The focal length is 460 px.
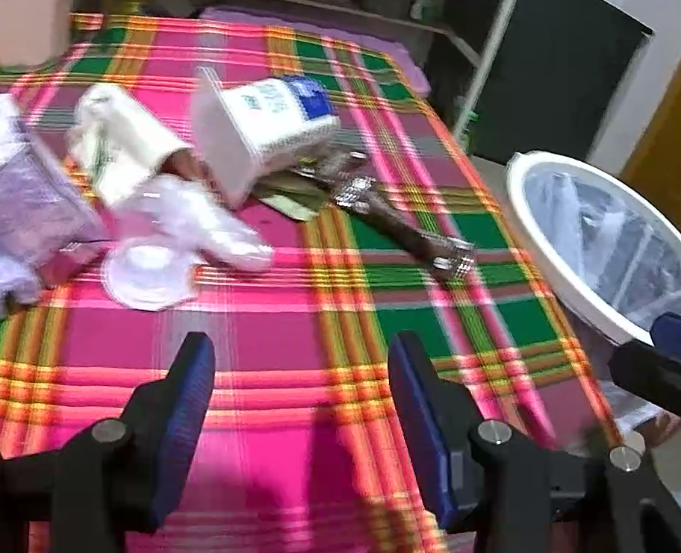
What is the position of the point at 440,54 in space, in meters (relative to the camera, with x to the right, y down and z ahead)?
(0.307, -0.644, 1.220)

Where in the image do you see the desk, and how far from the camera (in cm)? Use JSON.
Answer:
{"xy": [274, 383], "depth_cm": 18.4}

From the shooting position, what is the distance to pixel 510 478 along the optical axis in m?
0.069

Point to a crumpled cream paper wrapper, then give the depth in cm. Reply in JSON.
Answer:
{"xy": [125, 145], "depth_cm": 22.0}

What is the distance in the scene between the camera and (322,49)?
1.463 feet

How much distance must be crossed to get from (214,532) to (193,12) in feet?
4.250

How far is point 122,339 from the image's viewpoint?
175 millimetres

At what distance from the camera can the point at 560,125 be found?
4.483ft

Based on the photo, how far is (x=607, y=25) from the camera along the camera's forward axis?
111.4cm

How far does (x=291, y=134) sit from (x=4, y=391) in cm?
17.7

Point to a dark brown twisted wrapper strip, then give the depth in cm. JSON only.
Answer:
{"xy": [394, 226], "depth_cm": 25.9}

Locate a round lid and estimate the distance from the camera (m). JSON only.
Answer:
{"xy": [148, 277], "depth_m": 0.198}

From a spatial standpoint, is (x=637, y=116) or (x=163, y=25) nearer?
(x=163, y=25)

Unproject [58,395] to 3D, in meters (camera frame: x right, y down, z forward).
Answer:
(-0.106, 0.049, 0.149)

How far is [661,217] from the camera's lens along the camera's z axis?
1.295 ft

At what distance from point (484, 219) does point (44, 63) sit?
0.375 metres

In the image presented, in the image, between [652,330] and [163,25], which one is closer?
[652,330]

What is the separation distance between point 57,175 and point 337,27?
1.158 m

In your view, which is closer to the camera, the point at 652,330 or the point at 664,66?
the point at 652,330

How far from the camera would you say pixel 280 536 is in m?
0.142

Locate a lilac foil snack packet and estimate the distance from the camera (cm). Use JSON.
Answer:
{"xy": [13, 196], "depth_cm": 13.2}

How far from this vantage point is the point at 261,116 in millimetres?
209
